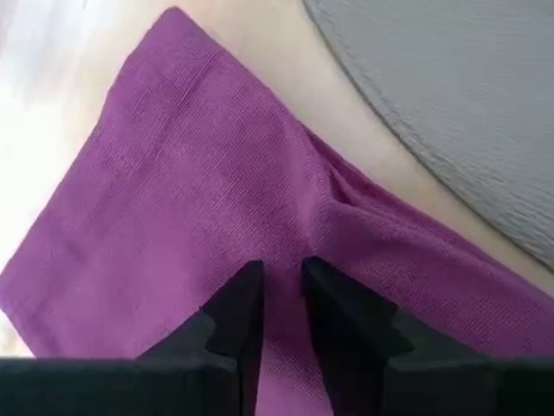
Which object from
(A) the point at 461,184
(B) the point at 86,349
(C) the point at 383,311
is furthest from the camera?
(B) the point at 86,349

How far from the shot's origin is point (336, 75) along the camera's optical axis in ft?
0.362

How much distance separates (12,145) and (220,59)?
0.095m

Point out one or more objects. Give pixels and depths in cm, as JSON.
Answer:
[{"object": "purple cloth napkin", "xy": [174, 195], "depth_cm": 11.9}]

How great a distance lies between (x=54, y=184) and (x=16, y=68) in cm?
5.1

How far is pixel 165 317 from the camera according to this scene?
0.117m

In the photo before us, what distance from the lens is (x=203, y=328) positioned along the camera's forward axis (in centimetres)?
6.5

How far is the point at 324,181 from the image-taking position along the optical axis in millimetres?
107

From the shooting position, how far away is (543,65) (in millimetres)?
96

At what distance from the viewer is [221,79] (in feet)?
0.382

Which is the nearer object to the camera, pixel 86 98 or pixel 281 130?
pixel 281 130

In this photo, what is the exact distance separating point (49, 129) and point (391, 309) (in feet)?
0.444

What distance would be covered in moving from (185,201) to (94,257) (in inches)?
1.54

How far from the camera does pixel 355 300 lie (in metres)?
0.079

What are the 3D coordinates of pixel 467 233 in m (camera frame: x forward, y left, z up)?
(0.101, -0.048, -0.006)

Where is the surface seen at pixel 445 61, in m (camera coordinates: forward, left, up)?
(0.102, -0.043, 0.038)

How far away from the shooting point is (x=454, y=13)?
0.101 m

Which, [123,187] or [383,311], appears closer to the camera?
[383,311]
